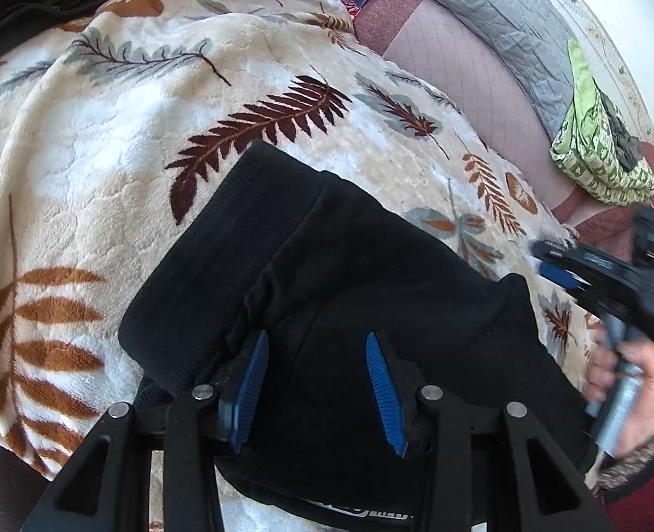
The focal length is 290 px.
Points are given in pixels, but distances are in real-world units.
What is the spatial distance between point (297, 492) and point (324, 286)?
9.5 centimetres

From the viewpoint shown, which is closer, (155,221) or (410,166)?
(155,221)

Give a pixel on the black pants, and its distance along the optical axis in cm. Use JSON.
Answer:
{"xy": [319, 274], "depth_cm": 13.2}

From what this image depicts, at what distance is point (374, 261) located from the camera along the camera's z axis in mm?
152

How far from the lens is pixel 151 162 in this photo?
4.91 inches

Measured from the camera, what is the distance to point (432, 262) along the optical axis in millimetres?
175

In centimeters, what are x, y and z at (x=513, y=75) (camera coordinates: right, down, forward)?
(42.5, -42.1, 44.7)

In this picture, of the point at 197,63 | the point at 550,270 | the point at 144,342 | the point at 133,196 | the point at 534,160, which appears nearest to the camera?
the point at 144,342

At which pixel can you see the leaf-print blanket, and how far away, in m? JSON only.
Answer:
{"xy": [96, 170], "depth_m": 0.105}

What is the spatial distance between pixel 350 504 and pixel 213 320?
0.102m

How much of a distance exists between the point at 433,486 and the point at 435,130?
41.5 cm

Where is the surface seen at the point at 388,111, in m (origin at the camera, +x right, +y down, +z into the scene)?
(0.075, -0.183, 0.307)

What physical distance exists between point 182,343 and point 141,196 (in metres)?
0.075

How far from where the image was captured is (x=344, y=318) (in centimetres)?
13.6

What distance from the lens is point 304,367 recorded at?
0.119 meters

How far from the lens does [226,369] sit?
8.7 cm

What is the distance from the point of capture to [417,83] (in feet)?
1.441

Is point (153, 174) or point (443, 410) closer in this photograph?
point (443, 410)

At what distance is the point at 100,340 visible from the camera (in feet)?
0.286
